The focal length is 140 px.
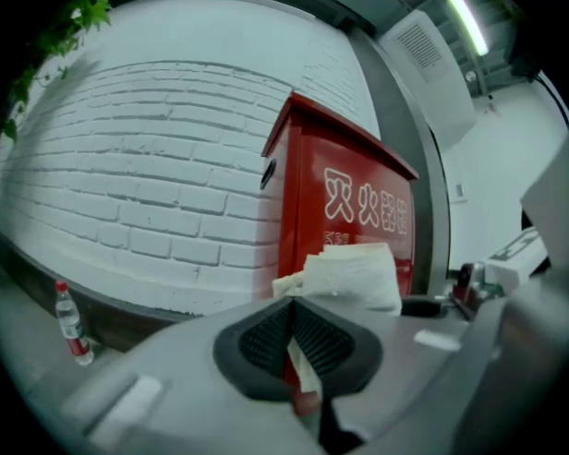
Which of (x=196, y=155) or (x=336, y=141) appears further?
(x=196, y=155)

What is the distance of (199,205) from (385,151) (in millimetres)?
423

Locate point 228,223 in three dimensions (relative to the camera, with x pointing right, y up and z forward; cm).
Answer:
(-14.2, 1.0, 34.0)

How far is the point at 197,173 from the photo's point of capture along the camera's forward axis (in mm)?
311

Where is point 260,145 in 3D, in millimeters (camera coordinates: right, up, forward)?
(-70, 244, 376)

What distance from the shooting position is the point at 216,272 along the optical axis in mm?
323

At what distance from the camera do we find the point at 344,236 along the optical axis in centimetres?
16.6

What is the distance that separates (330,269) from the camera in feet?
0.296

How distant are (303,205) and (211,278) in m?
0.304

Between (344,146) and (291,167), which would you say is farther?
(344,146)

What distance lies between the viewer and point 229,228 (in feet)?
1.117

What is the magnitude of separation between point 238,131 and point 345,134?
31.4 centimetres

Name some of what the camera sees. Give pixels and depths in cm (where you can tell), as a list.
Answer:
- cloth (354, 272): 8.6 cm
- white brick wall (151, 179)

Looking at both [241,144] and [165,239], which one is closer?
[165,239]

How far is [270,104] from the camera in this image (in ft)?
1.279

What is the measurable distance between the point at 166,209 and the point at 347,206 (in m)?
0.388

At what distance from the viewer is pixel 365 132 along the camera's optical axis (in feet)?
0.614

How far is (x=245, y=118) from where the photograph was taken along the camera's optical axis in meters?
0.359
